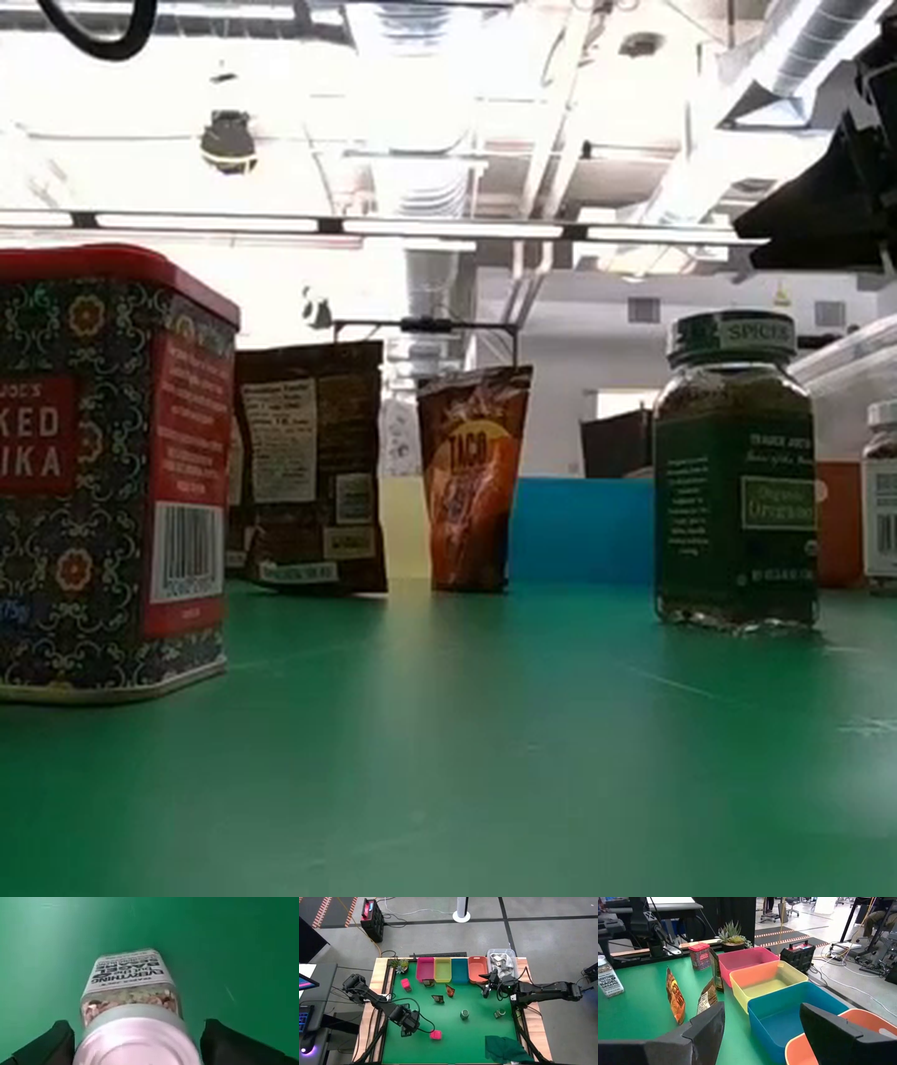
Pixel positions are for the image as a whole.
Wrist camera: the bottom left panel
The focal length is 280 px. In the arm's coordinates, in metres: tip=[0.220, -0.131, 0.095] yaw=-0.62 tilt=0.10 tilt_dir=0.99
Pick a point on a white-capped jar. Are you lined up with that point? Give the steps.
White-capped jar: pixel (133, 1043)
Spot straight below the gripper: (137, 1035)
Error right in the picture ≈ -0.003 m
Error up in the picture ≈ 0.005 m, after correcting for the viewing angle (in raw pixels, the point is below the landing spot)
Picture right, in the arm's axes = (cos(yaw), sin(yaw)) = (cos(-0.62), sin(-0.62)) = (0.814, -0.581)
Picture up, in the arm's axes = (-sin(yaw), cos(yaw)) = (0.581, 0.814)
Move = error right × picture right + error up × picture up = -0.003 × (0.814, -0.581) + 0.005 × (0.581, 0.814) = (0.000, 0.006) m
New position = tip + move = (0.220, -0.131) + (0.000, 0.006) = (0.220, -0.125) m
Distance to move = √(0.000² + 0.006²) = 0.006 m
Lined up (within 0.02 m)? 0.006 < 0.02, so yes
